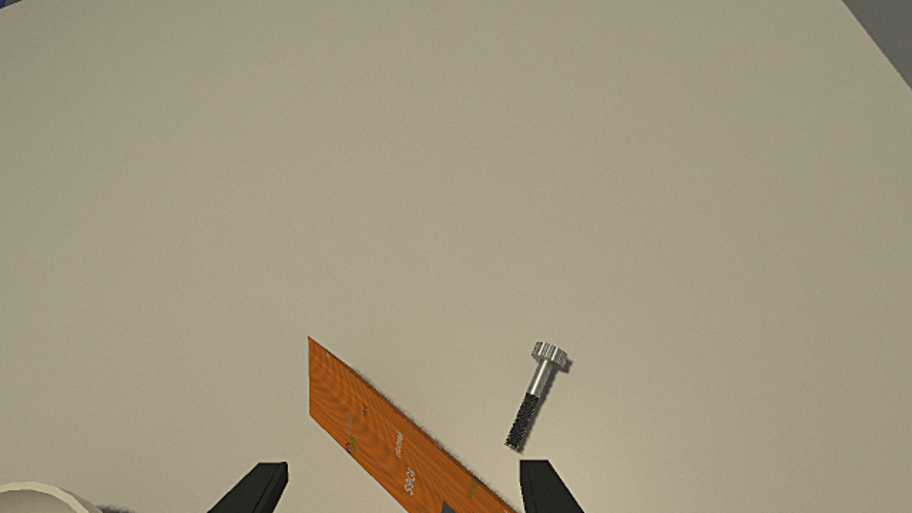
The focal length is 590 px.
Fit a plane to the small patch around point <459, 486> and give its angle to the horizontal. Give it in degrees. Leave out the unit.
56
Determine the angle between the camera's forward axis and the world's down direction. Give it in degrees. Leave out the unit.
33
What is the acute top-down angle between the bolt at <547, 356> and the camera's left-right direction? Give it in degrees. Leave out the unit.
63
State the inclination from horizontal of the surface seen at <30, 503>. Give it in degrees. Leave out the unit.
71
